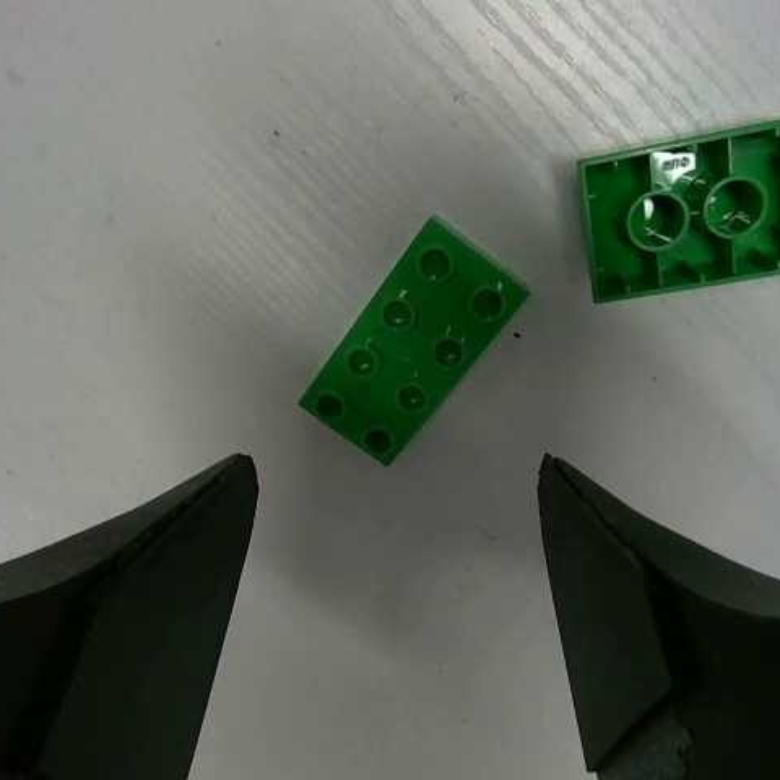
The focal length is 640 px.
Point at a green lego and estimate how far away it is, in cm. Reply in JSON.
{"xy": [706, 210], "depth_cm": 13.4}
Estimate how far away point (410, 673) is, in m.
0.220
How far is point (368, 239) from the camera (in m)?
0.167
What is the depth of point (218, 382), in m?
0.188
